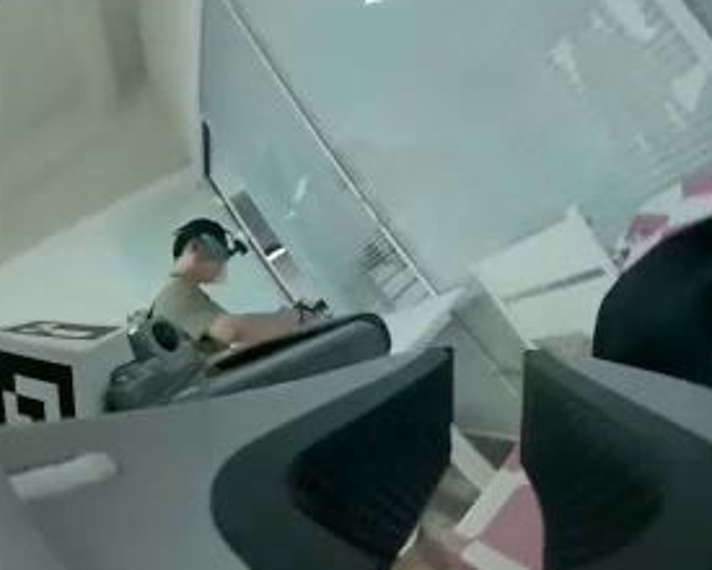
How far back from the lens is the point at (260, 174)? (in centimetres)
approximately 202.7 cm

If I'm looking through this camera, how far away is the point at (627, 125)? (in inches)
approximately 20.0 in

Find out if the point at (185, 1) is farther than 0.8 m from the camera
yes

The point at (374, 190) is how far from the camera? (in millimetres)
approximately 1257 mm

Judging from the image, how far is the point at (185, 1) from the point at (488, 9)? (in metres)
approximately 1.752 m

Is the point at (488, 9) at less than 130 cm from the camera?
yes

